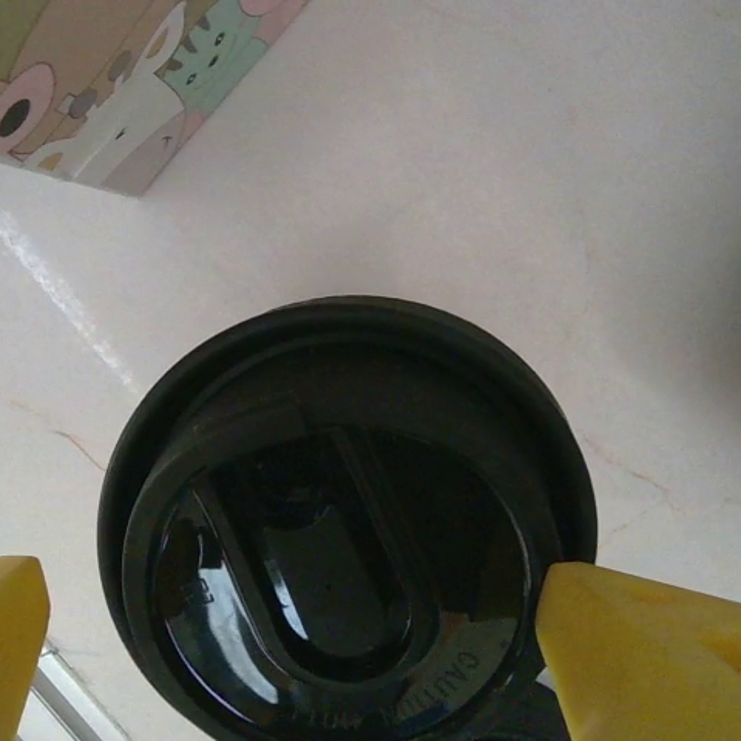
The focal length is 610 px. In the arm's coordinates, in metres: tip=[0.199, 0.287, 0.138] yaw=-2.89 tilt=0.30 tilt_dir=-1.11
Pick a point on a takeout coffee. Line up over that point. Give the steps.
Takeout coffee: at (351, 510)
Spot straight below the gripper: (294, 587)
Offset right in the image ~ 0.009 m
Offset up in the image ~ 0.013 m
Image right, in the arm's axes = (cos(yaw), sin(yaw)) = (cos(-2.89), sin(-2.89)) = (-0.969, -0.249)
Image up, in the arm's axes = (-sin(yaw), cos(yaw)) = (0.249, -0.969)
Move = offset right * image right + offset up * image up = 0.009 * (-0.969, -0.249) + 0.013 * (0.249, -0.969) = (-0.005, -0.015) m
Goal = tip + move = (0.199, 0.287) + (-0.005, -0.015) = (0.194, 0.272) m
Length of the move = sqrt((-0.005)**2 + (-0.015)**2) = 0.016 m
Lined up before moving (within 0.02 m)? 0.016 < 0.02, so yes
